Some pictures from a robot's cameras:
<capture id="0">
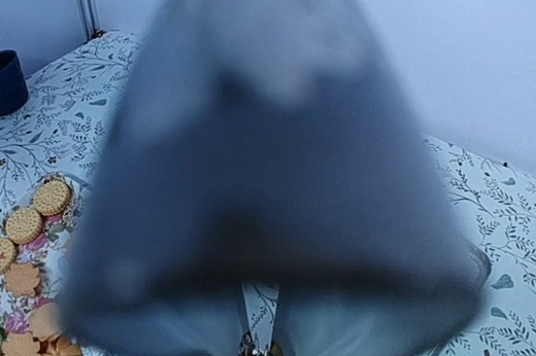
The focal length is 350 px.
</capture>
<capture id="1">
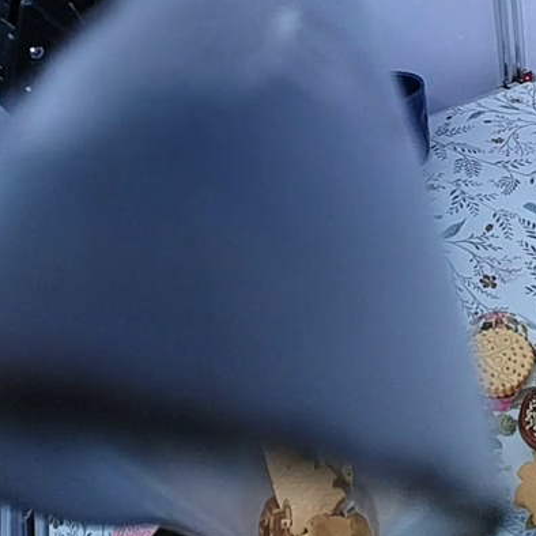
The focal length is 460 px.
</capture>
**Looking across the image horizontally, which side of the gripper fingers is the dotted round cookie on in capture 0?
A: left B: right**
A

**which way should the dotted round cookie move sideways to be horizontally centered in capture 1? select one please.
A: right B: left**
B

